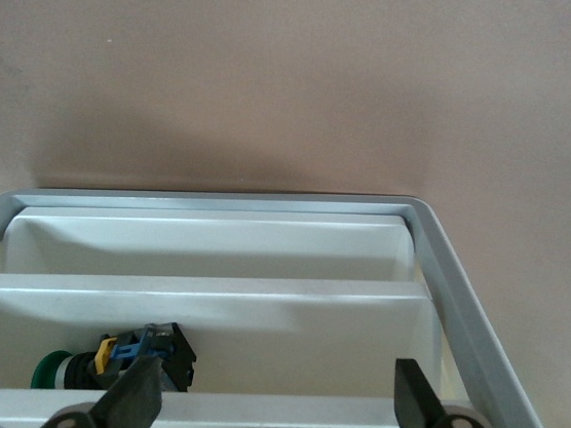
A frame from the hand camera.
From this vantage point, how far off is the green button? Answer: approximately 206 mm
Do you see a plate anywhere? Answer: no
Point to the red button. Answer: No red button in view, so I can't say.
